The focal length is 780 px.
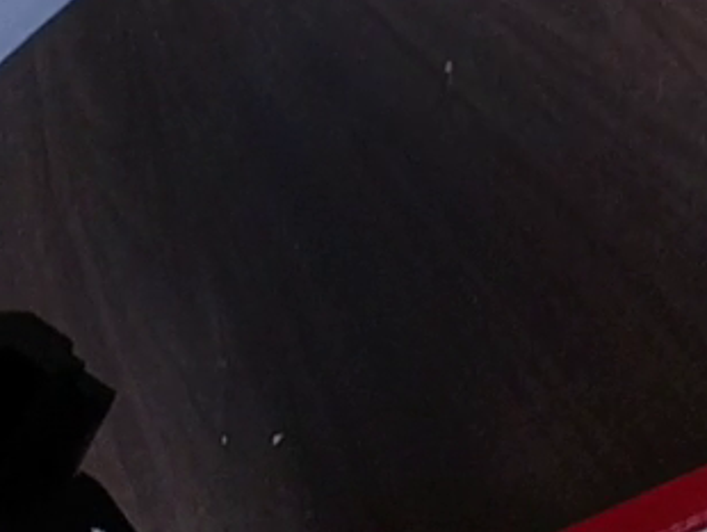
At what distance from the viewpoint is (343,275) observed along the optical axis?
0.877 ft

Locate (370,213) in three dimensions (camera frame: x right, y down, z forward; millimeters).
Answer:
(6, -19, 275)

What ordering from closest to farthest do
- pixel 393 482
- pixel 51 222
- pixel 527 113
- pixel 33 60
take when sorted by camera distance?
1. pixel 393 482
2. pixel 527 113
3. pixel 51 222
4. pixel 33 60

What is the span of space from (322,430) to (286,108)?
0.14 meters

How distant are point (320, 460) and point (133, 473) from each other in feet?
0.26

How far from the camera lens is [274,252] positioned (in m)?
0.29

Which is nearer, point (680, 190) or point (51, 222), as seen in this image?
point (680, 190)

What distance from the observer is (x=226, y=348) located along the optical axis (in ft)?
0.91

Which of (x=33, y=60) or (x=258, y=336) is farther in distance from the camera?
(x=33, y=60)

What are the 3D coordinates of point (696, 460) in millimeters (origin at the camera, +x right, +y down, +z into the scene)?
(89, 52, 186)

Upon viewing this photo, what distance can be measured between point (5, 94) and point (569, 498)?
1.376ft

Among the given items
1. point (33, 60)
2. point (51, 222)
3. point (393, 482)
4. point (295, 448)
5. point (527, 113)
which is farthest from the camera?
point (33, 60)

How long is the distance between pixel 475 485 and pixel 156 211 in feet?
0.62

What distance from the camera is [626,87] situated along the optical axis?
0.25m

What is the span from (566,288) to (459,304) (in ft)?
0.11

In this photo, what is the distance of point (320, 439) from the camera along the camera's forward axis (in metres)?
0.24

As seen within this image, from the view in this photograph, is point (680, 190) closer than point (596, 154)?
Yes

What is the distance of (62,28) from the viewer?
1.515ft

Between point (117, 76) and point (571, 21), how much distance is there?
24.4cm

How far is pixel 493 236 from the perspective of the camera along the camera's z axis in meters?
0.25

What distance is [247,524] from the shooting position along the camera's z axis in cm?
23.9

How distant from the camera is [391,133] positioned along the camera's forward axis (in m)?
0.29

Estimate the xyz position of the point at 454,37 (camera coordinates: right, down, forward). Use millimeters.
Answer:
(39, -91, 298)
